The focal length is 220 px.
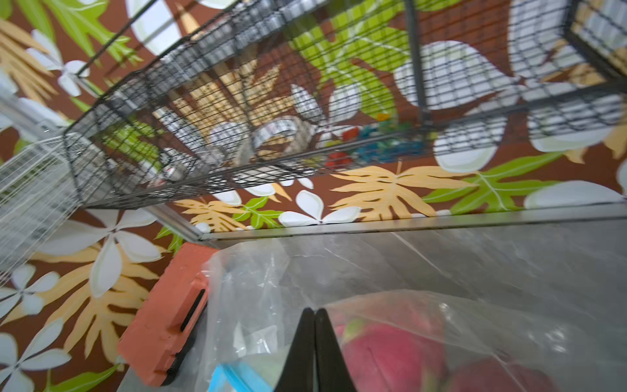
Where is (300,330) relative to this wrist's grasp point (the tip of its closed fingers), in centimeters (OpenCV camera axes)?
(-0.5, -0.5, -1.6)

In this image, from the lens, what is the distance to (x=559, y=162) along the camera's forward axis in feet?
1.006

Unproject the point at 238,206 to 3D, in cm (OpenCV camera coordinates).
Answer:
(-19.7, 2.8, 58.9)

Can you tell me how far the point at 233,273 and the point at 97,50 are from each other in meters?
0.468

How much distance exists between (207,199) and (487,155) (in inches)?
23.93

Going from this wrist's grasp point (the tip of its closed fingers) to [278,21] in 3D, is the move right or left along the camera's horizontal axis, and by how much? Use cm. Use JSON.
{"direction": "left", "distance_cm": 3.5}

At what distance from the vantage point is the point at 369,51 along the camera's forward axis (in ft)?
0.819

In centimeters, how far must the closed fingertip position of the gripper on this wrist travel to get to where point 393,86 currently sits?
27.3

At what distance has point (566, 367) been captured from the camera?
252 millimetres

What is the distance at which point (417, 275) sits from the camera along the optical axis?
37.6cm

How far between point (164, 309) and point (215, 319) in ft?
0.406

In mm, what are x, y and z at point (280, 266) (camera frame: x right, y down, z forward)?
(-75, 155, 513)

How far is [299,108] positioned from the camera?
325 mm

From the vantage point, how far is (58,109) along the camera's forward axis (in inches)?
17.22

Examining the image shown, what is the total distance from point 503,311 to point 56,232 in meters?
0.858

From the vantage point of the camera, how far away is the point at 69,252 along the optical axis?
1.644 feet

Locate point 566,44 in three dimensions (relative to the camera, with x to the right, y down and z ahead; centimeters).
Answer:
(24.9, -13.8, 21.4)

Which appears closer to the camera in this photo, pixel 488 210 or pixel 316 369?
pixel 316 369

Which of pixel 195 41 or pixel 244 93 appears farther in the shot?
pixel 244 93

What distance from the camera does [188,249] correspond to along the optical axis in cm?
61.2

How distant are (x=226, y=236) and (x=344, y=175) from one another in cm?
45.7

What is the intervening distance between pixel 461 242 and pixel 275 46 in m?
0.405

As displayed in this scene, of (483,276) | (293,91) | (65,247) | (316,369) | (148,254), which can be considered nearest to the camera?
(316,369)

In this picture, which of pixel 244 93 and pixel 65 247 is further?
pixel 65 247

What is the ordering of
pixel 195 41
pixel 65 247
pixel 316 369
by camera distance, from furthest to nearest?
pixel 65 247, pixel 195 41, pixel 316 369

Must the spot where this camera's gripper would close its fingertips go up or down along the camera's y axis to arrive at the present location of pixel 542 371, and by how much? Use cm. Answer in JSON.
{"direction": "down", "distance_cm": 14.2}

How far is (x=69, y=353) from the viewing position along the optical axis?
485 millimetres
